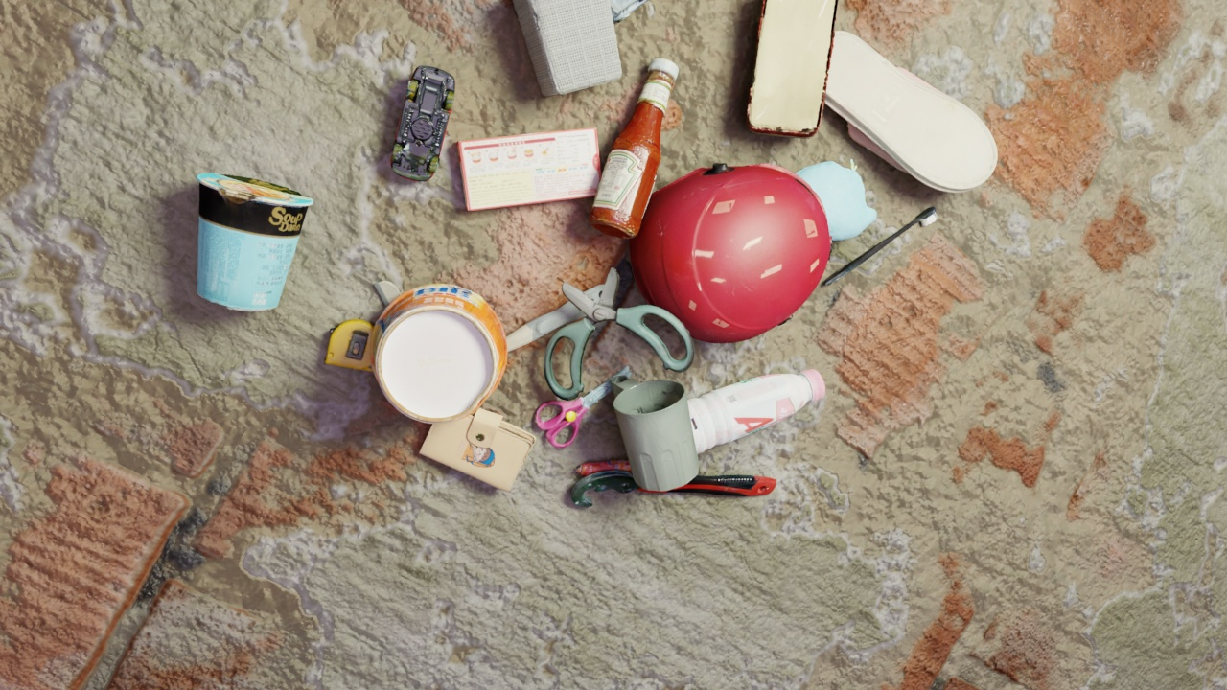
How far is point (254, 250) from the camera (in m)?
0.838
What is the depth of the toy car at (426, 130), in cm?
94.1
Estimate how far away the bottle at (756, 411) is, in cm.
109.1
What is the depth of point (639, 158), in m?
0.962
